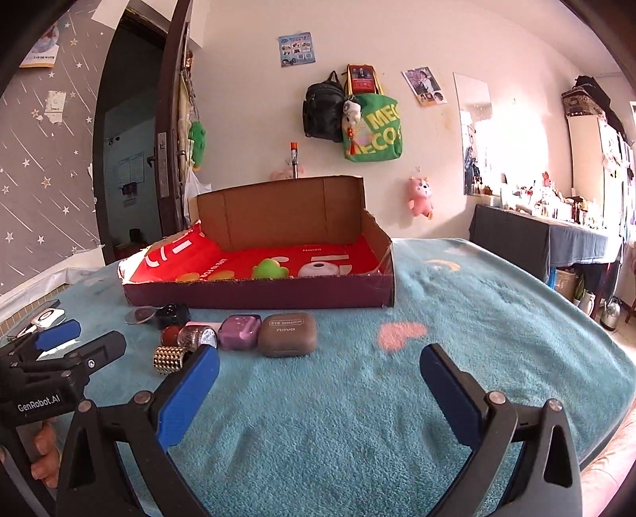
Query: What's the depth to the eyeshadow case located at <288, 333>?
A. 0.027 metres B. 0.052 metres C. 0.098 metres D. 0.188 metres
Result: D
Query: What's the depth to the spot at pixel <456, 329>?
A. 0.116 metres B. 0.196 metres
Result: B
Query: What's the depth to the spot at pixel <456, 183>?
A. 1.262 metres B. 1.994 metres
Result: A
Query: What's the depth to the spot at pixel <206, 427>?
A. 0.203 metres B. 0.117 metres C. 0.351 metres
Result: B
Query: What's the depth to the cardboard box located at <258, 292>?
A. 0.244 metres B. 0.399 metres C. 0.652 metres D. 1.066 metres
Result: A
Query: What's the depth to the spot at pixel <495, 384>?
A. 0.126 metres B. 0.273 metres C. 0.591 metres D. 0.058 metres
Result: A
